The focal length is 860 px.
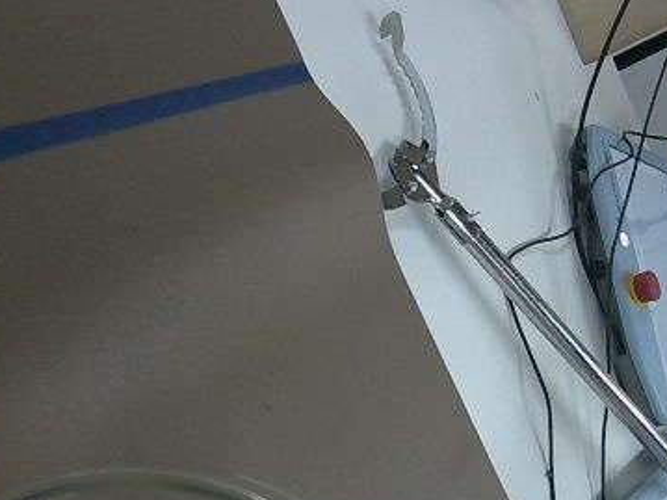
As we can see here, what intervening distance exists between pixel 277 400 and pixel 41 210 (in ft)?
0.370

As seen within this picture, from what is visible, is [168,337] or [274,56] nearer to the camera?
[168,337]

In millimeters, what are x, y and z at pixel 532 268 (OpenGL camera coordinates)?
(170, -16, -731)

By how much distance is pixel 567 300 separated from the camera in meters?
0.759

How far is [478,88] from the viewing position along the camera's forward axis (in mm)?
756

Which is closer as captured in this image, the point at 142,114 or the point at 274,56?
the point at 142,114

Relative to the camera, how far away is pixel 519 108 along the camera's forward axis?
2.627 ft

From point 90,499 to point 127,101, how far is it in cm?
15.3

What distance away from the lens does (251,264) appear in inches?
13.85

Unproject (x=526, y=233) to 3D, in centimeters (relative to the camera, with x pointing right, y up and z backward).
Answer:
(16.8, 1.5, -74.3)

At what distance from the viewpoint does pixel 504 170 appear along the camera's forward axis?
29.37 inches

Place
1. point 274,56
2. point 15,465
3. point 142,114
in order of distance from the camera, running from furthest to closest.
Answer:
point 274,56, point 142,114, point 15,465

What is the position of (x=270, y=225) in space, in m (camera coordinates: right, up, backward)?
(-0.026, 0.010, -0.366)

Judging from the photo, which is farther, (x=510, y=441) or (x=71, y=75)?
(x=510, y=441)

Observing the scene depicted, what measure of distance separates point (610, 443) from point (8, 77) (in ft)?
1.976

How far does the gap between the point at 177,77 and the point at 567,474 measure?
474mm

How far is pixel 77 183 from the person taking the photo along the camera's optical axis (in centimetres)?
30.6

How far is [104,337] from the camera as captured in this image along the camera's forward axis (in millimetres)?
294

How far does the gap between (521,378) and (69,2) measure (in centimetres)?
45.6

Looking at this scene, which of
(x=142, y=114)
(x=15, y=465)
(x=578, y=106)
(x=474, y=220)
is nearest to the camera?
(x=15, y=465)

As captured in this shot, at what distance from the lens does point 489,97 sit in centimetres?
76.5

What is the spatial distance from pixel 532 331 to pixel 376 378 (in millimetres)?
344

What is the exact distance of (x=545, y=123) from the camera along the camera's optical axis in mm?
834
